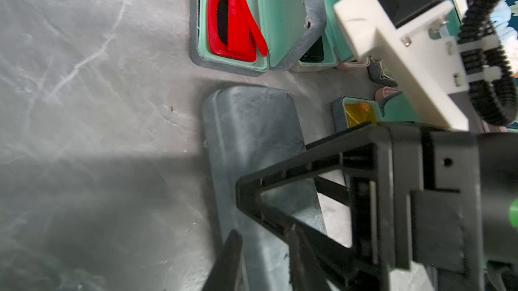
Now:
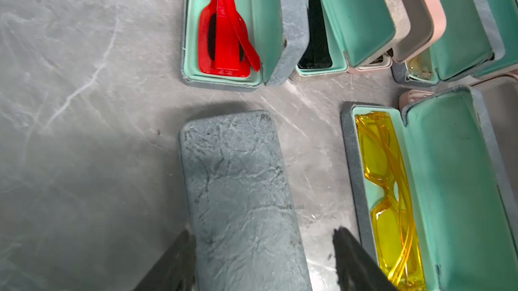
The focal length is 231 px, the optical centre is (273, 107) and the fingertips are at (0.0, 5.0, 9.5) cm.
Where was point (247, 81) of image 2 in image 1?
[255, 66]
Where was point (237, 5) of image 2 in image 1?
out of view
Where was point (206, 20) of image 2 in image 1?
[214, 4]
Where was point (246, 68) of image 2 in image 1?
[253, 54]
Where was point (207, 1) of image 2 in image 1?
out of view
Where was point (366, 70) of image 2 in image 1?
[350, 67]
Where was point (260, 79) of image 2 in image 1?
[266, 64]
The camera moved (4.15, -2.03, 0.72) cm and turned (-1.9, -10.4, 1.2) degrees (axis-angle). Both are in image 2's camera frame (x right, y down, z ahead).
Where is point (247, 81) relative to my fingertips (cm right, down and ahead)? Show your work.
Match in image 1: (255, 66)
Lens distortion: small
Corrected for the turn = (255, 66) rotated by (1.9, 10.4, -1.2) degrees = (296, 58)
Disparity in x = 296 - 247 = 49 px
Pixels from centre = 296 - 273 = 23 px
Depth = (focal length * move right - pixels from centre * move ahead) / disparity = (231 * 4.15 - 23 * 0.72) / 49 = (958.65 - 16.56) / 49 = 942.09 / 49 = 19.2 cm
Right of the camera ≈ -2.2 cm
Down from the camera ≈ -2.0 cm
Offset = (right, down, depth) - fingertips = (-2.2, -2.0, 19.2) - (0.0, 5.0, 9.5) = (-2.2, -7.0, 9.7) cm
Between the fingers? no
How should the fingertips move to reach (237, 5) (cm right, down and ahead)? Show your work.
Match in image 1: out of view, so can't triangulate
Depth ≈ 20.9 cm
Right of the camera ≈ -3.3 cm
Down from the camera ≈ -8.7 cm
Offset = (right, down, depth) - fingertips = (-3.3, -8.7, 20.9) - (0.0, 5.0, 9.5) = (-3.3, -13.7, 11.4) cm
Between the fingers? no
